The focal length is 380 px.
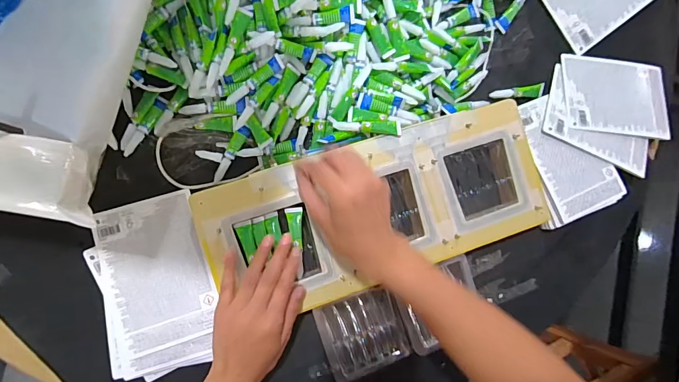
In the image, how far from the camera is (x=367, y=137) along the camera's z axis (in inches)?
18.89

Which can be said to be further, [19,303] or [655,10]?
[655,10]

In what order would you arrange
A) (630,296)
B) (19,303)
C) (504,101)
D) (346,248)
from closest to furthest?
(346,248) < (19,303) < (504,101) < (630,296)

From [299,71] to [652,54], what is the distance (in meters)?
0.59

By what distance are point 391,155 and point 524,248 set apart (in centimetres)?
24.2

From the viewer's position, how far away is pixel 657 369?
0.67 m

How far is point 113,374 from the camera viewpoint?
417 mm

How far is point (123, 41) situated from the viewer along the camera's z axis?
0.31m

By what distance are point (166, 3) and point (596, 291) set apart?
1.54 meters

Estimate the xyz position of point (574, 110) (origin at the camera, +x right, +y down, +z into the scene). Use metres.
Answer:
(0.329, -0.113, 0.558)

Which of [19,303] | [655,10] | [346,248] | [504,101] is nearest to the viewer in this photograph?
[346,248]

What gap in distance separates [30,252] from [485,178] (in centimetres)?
55.0

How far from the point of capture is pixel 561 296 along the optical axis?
0.55m

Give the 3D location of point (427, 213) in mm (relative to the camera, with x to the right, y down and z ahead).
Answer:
(108, 28, 479)

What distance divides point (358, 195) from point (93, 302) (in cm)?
33.1

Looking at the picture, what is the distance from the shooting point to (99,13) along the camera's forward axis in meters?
0.30

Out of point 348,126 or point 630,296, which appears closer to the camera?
point 348,126

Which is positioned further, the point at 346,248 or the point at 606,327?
the point at 606,327

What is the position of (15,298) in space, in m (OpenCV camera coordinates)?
(-0.364, 0.121, 0.408)

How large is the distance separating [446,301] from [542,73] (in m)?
0.38

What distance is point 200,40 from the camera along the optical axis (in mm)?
440

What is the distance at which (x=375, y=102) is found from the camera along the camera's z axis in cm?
47.7

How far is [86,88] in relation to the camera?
0.30 metres
